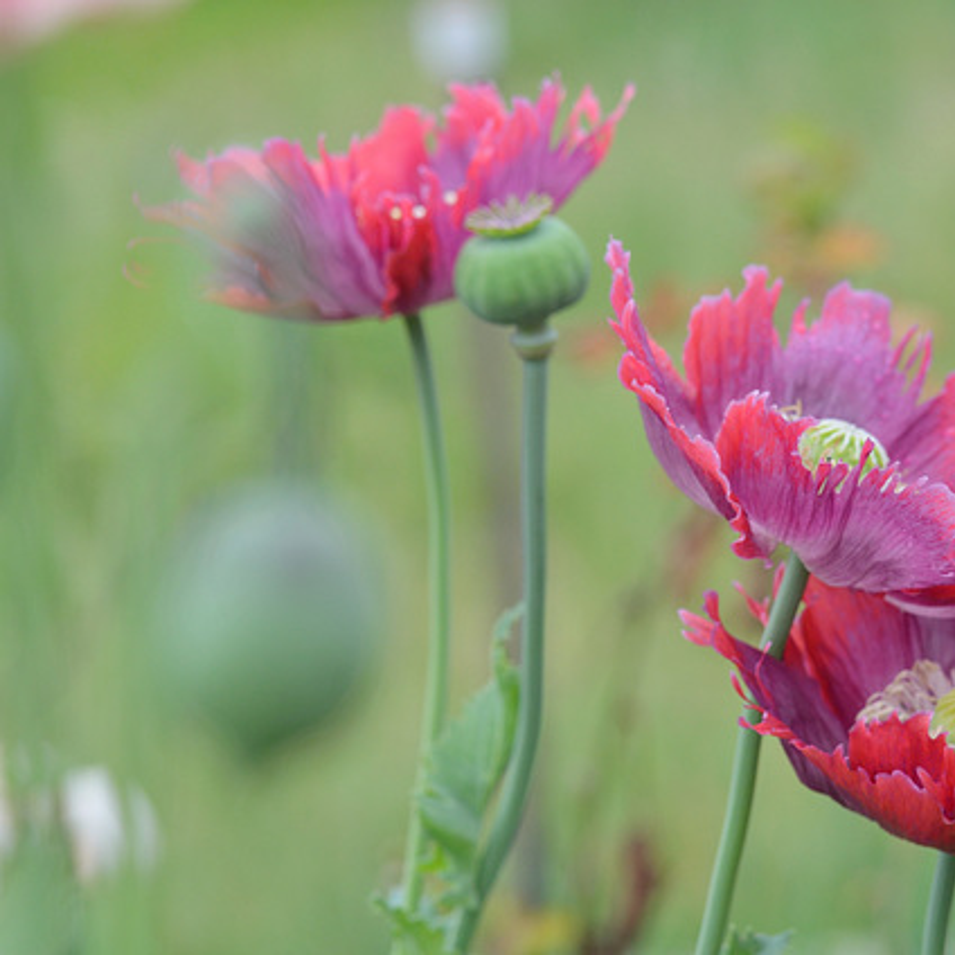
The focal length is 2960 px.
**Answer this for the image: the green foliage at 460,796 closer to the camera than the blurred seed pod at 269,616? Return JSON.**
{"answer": false}

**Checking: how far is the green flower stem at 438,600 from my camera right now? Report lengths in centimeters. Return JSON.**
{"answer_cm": 51.9}

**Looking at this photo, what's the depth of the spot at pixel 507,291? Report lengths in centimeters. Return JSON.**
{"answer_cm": 47.8}

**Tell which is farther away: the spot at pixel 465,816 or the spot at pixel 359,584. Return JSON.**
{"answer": "spot at pixel 465,816"}

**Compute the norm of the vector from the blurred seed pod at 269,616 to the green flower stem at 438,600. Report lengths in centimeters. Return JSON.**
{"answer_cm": 15.0}

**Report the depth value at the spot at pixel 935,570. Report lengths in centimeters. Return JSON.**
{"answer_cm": 47.0}

